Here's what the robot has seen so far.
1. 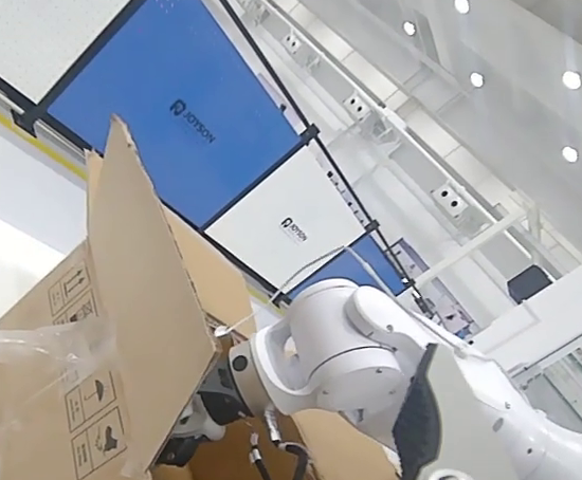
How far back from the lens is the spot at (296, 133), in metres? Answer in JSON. {"value_m": 3.52}
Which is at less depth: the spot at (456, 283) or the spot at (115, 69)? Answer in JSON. {"value": "spot at (115, 69)"}
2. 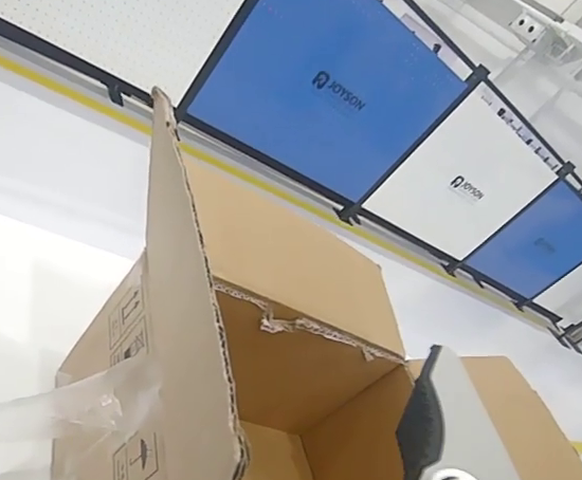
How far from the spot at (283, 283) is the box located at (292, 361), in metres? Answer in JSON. {"value_m": 0.08}
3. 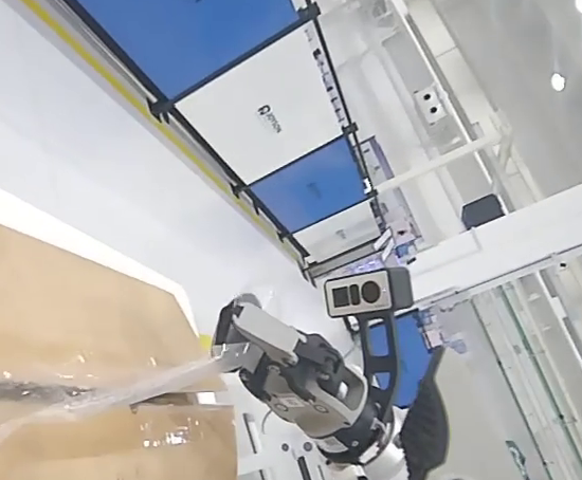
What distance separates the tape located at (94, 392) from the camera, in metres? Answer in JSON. {"value_m": 0.29}
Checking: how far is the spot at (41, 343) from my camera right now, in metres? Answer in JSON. {"value_m": 0.27}
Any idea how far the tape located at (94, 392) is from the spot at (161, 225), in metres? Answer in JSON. {"value_m": 2.52}
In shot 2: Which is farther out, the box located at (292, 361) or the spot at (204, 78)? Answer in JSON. {"value": "spot at (204, 78)"}
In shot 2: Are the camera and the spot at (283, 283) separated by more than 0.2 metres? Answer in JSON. {"value": true}
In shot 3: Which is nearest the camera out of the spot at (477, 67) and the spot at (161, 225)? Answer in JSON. {"value": "spot at (161, 225)"}
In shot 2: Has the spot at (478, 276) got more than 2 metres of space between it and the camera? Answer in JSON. {"value": true}
